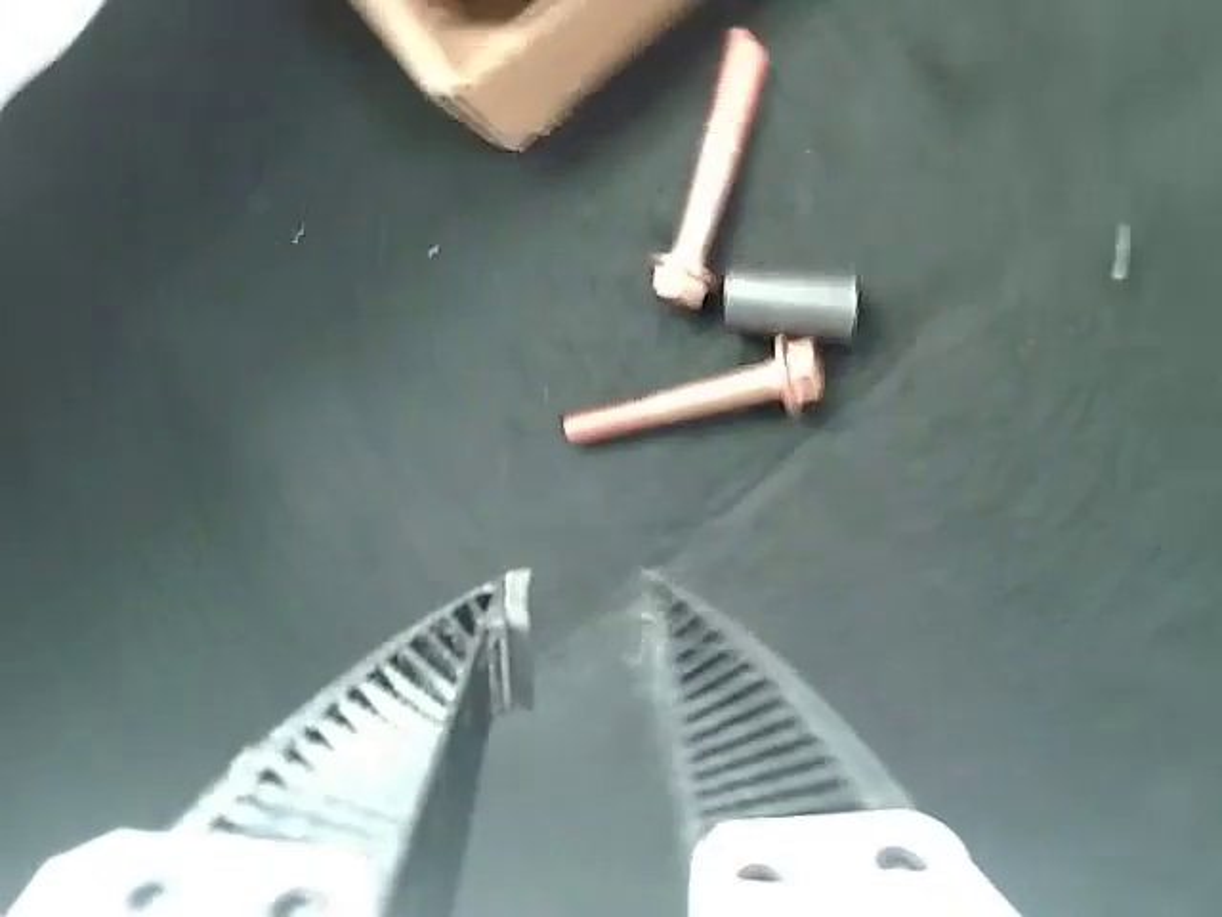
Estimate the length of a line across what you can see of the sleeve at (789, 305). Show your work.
Physical span ≈ 1.5 cm
Edges: (788, 335), (792, 274)
Span in the image = √((792 - 788)² + (335 - 274)²) = 61 px
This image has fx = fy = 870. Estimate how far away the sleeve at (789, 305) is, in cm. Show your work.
Distance from the camera = focal length × physical span / span in the image = 870 × 1.5 / 61 = 21.4 cm
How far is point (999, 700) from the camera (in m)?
0.219
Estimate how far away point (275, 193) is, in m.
0.279
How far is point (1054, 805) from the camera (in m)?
0.217
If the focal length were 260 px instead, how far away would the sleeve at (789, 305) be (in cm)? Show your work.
Distance from the camera = focal length × physical span / span in the image = 260 × 1.5 / 61 = 6.4 cm
